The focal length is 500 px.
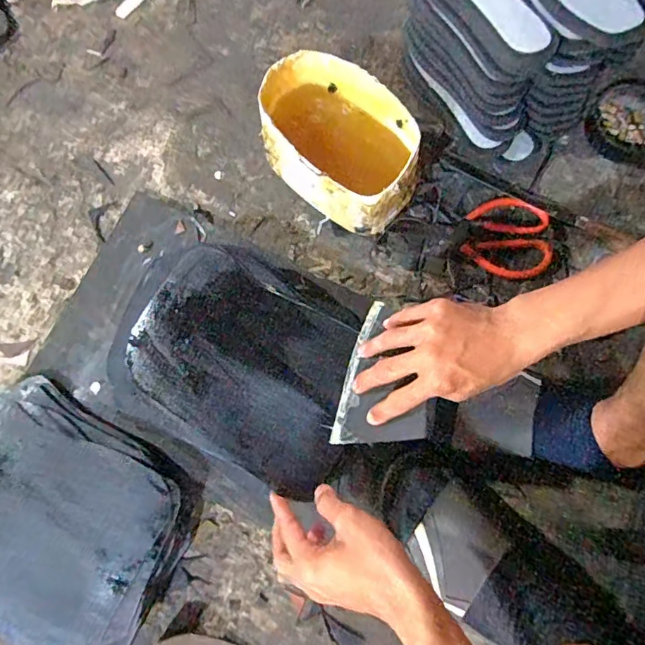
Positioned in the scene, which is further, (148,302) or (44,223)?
(44,223)

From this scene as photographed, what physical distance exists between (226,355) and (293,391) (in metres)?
0.08

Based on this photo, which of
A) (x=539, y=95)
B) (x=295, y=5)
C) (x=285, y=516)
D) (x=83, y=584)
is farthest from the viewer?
(x=295, y=5)

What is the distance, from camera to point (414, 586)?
14.46 inches

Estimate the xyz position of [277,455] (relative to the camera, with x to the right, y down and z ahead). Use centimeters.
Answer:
(-4.6, 13.4, 51.4)

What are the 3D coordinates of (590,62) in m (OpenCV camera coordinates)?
(0.307, -0.299, 0.548)

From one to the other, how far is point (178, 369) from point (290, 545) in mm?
208

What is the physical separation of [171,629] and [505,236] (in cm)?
57.7

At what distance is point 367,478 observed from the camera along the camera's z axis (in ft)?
1.73

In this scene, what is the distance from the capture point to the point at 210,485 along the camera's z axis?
571 mm

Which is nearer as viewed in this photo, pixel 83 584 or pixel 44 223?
pixel 83 584

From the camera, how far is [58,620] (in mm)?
491

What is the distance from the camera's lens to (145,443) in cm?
56.7

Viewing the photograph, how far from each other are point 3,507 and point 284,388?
310 millimetres

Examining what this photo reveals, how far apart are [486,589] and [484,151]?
1.648 ft

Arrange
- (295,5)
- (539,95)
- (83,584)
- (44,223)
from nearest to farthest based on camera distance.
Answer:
1. (83,584)
2. (539,95)
3. (44,223)
4. (295,5)

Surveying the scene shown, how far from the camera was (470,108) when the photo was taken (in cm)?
61.0

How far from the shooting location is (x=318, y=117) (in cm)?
59.6

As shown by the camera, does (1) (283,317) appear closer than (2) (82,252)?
Yes

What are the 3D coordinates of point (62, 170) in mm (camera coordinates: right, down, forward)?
(-350, -206, 661)

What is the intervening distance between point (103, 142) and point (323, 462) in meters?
0.52

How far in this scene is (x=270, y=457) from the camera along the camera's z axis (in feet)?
1.68

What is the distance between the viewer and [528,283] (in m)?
0.59
